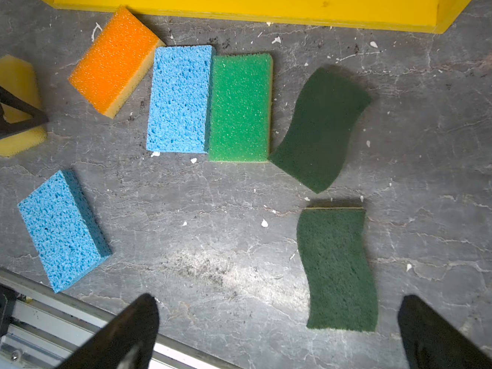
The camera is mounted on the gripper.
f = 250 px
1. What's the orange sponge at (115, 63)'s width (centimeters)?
roughly 7.6 cm
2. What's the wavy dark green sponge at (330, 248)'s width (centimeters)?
roughly 6.2 cm
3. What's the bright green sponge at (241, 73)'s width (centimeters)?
roughly 6.9 cm
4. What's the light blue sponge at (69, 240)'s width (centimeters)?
roughly 8.1 cm
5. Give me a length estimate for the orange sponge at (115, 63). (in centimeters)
roughly 11.2 cm
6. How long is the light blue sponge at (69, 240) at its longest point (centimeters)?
roughly 12.3 cm
